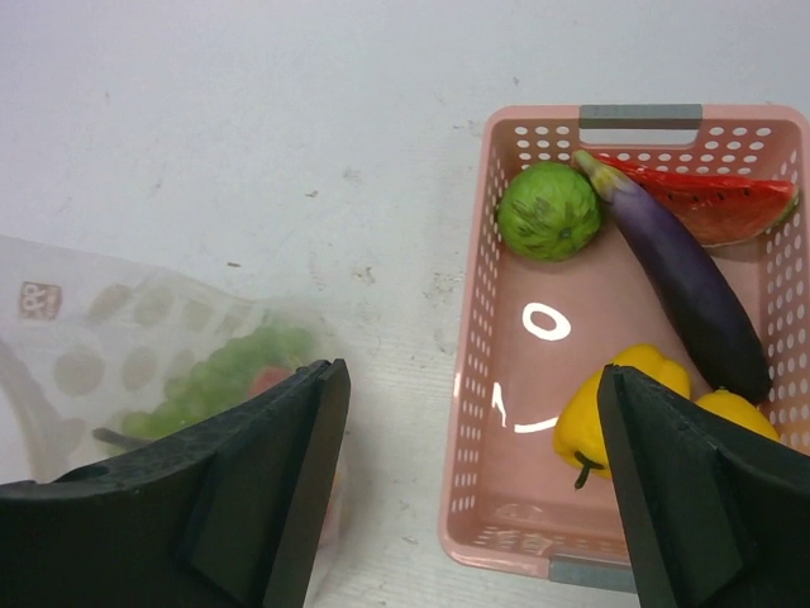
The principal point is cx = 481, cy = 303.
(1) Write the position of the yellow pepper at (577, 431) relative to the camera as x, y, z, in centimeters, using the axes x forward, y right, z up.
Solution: (32.7, 5.7, -7.6)
